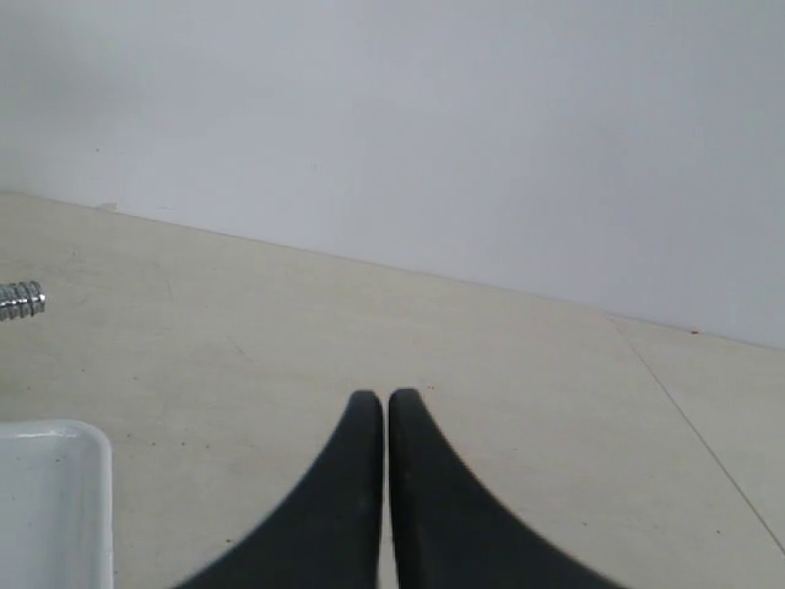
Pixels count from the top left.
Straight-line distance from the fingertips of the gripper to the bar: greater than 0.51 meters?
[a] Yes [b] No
[b]
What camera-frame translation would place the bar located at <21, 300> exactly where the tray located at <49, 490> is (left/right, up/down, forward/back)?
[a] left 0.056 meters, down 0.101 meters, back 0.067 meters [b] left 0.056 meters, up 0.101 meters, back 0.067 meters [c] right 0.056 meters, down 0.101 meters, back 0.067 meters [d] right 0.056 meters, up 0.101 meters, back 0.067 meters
[c]
